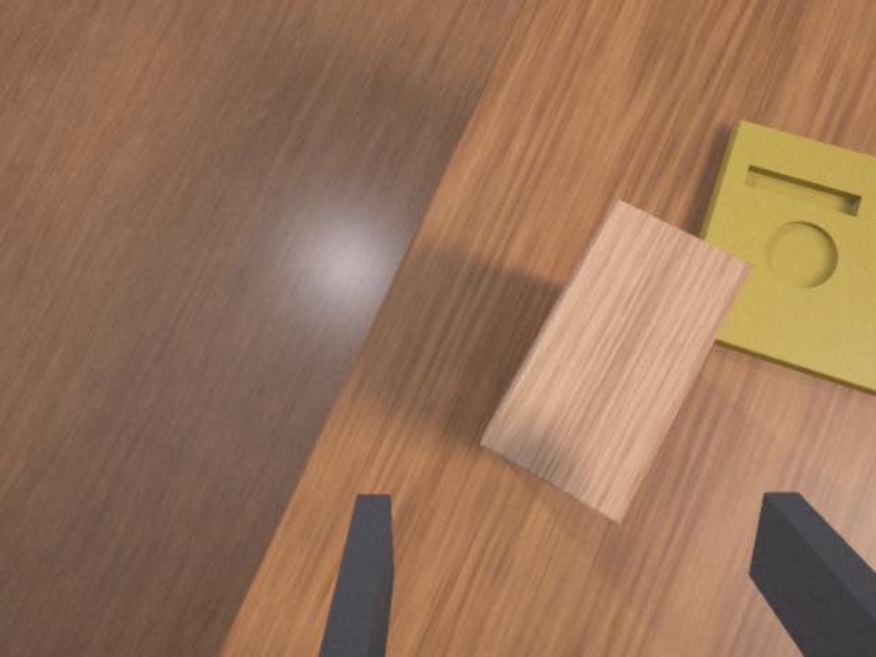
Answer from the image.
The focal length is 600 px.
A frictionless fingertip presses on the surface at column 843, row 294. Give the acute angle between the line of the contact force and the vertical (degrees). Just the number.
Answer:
0
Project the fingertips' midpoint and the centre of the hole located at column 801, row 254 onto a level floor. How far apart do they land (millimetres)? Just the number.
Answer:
169
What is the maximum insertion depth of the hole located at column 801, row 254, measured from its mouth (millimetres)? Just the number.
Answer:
4
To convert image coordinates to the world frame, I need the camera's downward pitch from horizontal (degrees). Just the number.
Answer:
80
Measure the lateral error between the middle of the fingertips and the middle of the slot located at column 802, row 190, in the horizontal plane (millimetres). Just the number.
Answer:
192
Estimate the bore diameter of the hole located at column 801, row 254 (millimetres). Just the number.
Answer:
33
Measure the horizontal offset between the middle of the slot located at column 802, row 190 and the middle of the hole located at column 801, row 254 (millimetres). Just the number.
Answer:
32
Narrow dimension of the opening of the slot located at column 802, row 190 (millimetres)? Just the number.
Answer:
11
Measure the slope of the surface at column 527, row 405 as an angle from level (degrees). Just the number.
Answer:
0
